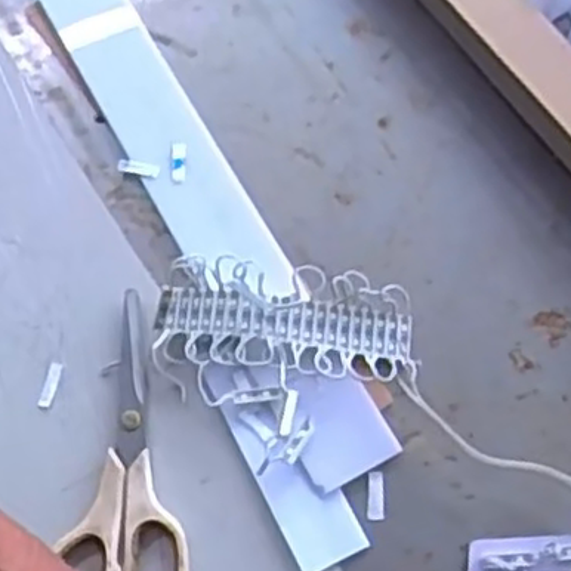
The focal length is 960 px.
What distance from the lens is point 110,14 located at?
0.606m

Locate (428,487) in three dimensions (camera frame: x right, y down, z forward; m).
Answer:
(0.077, 0.108, 0.514)

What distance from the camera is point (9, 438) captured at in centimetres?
51.9

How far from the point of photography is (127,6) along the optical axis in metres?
0.610

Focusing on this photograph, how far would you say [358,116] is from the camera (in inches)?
23.17

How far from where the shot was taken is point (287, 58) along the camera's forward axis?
23.91 inches

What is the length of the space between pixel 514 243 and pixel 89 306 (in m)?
0.248

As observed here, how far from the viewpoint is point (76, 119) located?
0.590 metres

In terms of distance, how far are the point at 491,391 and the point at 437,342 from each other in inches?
1.59

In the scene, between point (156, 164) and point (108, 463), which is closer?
point (108, 463)

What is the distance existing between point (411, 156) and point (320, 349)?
13.9 centimetres

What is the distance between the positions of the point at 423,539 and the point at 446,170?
0.709 ft

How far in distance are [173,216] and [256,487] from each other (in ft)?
0.541

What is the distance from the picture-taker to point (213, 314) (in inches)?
20.72

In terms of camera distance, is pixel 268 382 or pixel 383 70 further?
pixel 383 70

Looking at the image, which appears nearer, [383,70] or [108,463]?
[108,463]

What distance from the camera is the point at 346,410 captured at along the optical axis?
518 mm

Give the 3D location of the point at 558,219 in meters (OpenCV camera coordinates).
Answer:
(0.160, -0.038, 0.566)

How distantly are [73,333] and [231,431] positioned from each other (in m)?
0.106

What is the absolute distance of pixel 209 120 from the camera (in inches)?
23.21

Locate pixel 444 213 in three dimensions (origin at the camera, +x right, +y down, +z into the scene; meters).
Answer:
(0.094, -0.042, 0.568)
